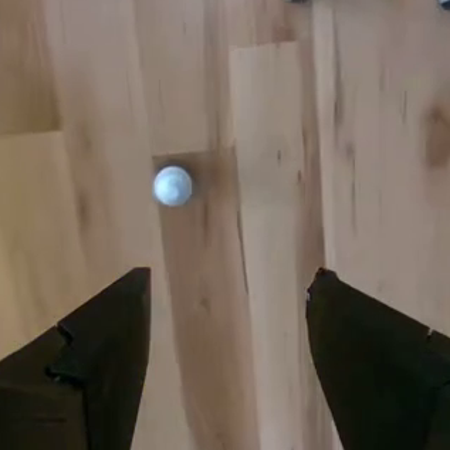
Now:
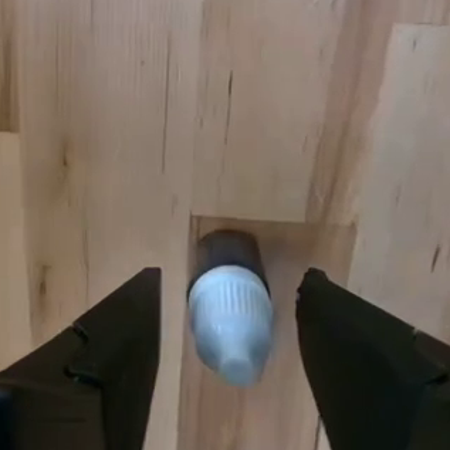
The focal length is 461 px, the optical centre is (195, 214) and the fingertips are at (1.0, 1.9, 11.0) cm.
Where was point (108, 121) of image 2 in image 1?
[104, 113]
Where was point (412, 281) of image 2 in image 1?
[271, 173]
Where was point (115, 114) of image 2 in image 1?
[106, 109]
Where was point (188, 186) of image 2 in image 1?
[148, 141]
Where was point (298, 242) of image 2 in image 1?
[208, 162]
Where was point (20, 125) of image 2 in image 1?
[62, 124]
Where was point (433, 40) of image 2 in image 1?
[248, 54]
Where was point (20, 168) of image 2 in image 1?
[65, 152]
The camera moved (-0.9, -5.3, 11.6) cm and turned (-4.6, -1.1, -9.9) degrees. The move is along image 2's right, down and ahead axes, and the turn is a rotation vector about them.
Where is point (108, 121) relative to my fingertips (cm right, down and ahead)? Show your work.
In image 1: (104, 113)
Lens distortion: small
Without the rotation = (104, 113) rotated by (4.6, 1.1, 9.9) degrees = (133, 60)
Shift in y = 60 - 121 = -61 px
Pixels from centre = 60 - 214 = -154 px
Depth = (focal length · move down - pixels from centre · move ahead) / shift = (461 · (-5.3) - (-154) · 11.6) / (-61) = (-2443.3 - (-1786.4)) / (-61) = -656.9 / (-61) = 10.8 cm
Right of the camera = (x - centre x) · depth / focal length = (108 - 195) · 10.8 / 461 = -2.0 cm
Down from the camera = (y - centre y) · depth / focal length = (121 - 214) · 10.8 / 461 = -2.2 cm
Offset = (right, down, depth) - fingertips = (-2.0, -2.2, 10.8) - (1.0, 1.9, 11.0) = (-3.0, -4.1, -0.2) cm
Between the fingers? no
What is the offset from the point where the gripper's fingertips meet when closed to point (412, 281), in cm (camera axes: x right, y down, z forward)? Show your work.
In image 1: (271, 173)
Lens distortion: small
Without the rotation = (271, 173) rotated by (4.6, 1.1, 9.9) degrees = (290, 150)
Shift in y = 150 - 281 = -131 px
Pixels from centre = 150 - 214 = -64 px
Depth = (focal length · move down - pixels from centre · move ahead) / shift = (461 · (-5.3) - (-64) · 11.6) / (-131) = (-2443.3 - (-742.4)) / (-131) = -1700.9 / (-131) = 13.0 cm
Right of the camera = (x - centre x) · depth / focal length = (412 - 195) · 13.0 / 461 = 6.1 cm
Down from the camera = (y - centre y) · depth / focal length = (281 - 214) · 13.0 / 461 = 1.9 cm
Offset = (right, down, depth) - fingertips = (6.1, 1.9, 13.0) - (1.0, 1.9, 11.0) = (5.1, 0.0, 2.0) cm
Between the fingers? no
